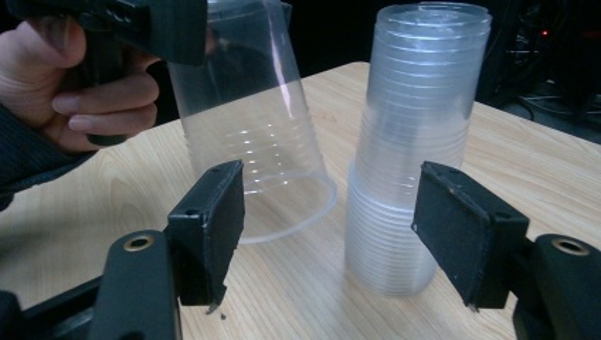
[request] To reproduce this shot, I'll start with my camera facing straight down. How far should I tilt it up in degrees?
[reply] 52
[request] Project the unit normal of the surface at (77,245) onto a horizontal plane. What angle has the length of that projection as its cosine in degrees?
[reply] 90
